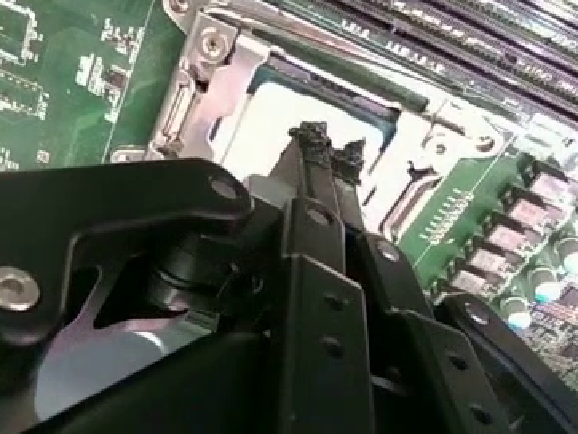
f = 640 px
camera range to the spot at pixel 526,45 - 0.164 metres
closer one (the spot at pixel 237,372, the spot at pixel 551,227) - The spot at pixel 237,372
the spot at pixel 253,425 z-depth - 0.073 metres
